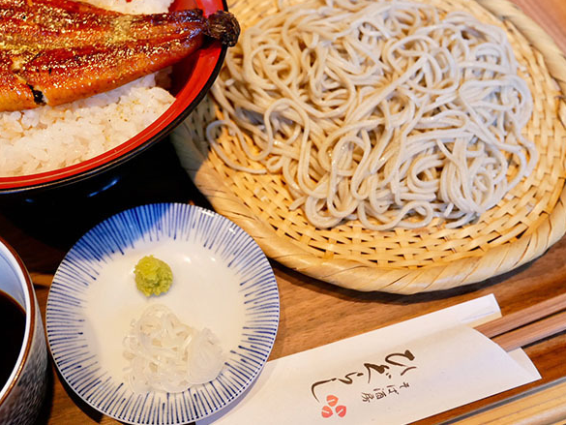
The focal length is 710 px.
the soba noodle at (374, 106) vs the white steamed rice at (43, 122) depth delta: 5 centimetres
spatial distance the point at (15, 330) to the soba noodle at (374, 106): 20 centimetres
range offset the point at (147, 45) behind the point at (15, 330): 4 centimetres
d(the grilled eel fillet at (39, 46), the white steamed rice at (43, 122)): 3 centimetres
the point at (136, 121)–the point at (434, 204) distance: 15 centimetres
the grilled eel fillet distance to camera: 30 centimetres
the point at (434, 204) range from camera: 34 centimetres
